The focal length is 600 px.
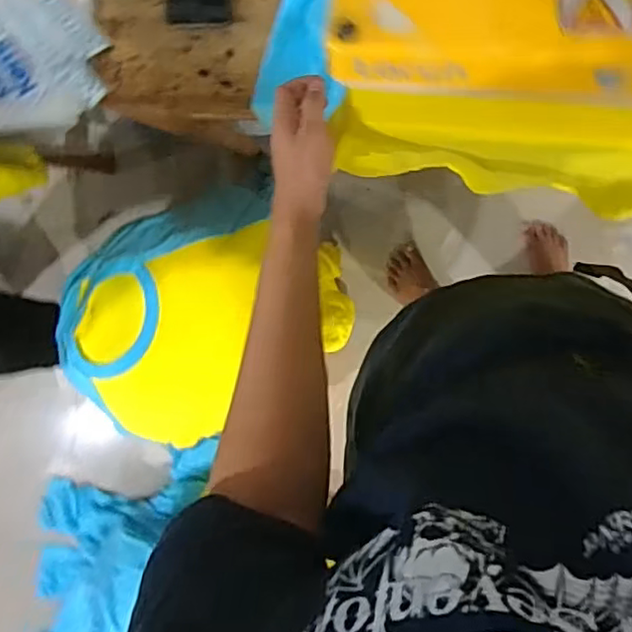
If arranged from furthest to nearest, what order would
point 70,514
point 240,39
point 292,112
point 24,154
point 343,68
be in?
point 70,514 > point 24,154 > point 240,39 > point 292,112 > point 343,68

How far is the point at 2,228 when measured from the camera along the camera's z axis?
156.0 centimetres

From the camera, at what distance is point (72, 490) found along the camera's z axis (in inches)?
66.04

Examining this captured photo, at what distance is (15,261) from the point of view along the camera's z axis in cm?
163.1

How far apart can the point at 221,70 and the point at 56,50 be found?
0.654ft

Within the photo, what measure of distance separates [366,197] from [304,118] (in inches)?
36.83

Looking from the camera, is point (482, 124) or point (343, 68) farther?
point (482, 124)

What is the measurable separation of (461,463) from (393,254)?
1.101 metres

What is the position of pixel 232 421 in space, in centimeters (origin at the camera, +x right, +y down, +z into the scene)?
(-5.8, 6.8, 46.4)

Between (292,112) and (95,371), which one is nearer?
(292,112)

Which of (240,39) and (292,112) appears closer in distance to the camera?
(292,112)

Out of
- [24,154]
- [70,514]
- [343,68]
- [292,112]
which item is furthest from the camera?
[70,514]

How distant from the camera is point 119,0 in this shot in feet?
2.088

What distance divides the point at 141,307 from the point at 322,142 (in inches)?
23.20

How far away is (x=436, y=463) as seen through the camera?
352 mm

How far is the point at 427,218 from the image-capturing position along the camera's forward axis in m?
1.408

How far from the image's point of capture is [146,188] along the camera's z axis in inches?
62.22

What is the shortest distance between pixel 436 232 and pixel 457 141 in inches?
35.17

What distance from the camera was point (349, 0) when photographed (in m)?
0.330

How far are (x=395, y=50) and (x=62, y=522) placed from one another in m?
1.590

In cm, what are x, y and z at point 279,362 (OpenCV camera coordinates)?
(-2.7, 2.9, 48.0)

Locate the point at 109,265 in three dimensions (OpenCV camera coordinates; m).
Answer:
(-0.319, -0.090, 0.964)

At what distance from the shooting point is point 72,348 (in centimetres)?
100.6
